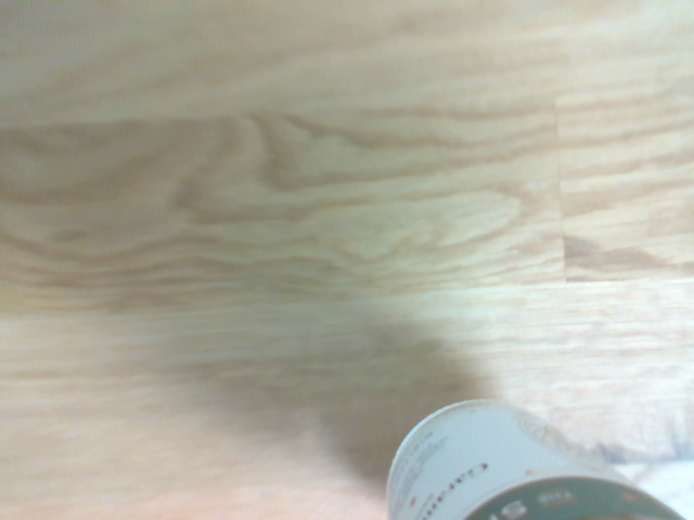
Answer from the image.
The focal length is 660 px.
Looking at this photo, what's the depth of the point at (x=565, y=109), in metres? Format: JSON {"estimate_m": 0.173}
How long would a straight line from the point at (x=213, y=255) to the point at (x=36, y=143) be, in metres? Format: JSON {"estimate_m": 0.054}
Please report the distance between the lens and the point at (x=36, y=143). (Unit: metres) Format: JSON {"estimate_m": 0.173}
